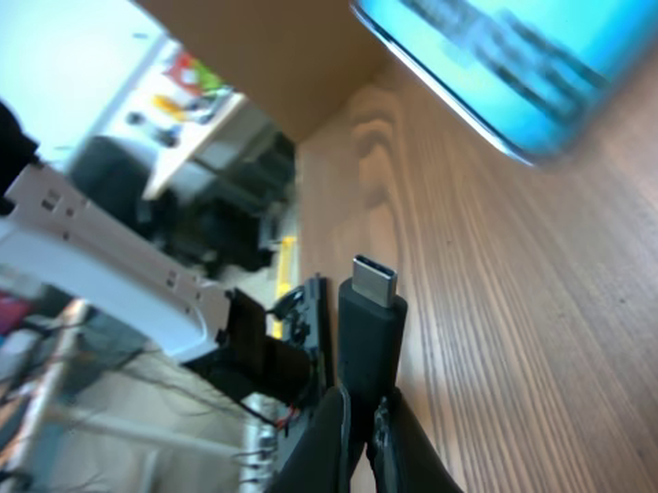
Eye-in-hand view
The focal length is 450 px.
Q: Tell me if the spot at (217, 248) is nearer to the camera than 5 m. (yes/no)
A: Yes
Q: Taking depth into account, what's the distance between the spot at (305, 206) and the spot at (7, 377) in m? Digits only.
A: 1.41
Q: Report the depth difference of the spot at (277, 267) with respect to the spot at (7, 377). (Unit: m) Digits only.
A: 0.78
